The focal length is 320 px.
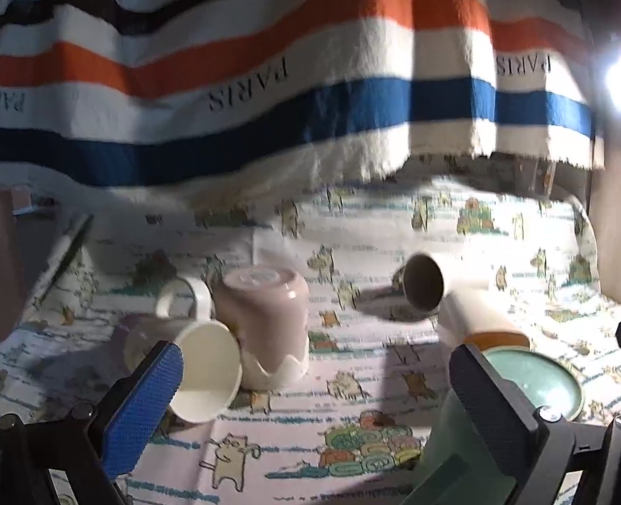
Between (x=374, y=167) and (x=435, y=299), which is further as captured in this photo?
(x=435, y=299)

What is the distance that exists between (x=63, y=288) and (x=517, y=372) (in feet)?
1.725

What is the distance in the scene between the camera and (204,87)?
373 millimetres

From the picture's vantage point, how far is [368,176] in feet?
1.110

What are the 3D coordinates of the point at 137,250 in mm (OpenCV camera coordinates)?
(-256, -2, 419)

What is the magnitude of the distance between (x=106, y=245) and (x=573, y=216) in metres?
0.841

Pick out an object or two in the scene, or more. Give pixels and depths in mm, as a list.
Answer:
- cream mug (192, 362): 250 mm
- pink cup (264, 326): 239 mm

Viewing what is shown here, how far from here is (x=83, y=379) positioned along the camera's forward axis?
0.778 ft

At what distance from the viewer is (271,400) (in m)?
0.244

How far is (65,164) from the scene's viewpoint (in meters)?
0.330

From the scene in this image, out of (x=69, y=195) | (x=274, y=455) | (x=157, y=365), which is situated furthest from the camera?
(x=69, y=195)

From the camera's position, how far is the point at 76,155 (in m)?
0.313

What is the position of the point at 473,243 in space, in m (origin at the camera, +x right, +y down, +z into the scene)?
(0.262, -0.015, 0.464)

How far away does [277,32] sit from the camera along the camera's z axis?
34.1cm

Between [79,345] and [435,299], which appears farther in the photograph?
[435,299]

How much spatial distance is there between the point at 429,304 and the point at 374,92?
275mm

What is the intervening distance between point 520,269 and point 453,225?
0.161 metres

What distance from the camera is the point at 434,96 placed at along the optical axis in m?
0.376
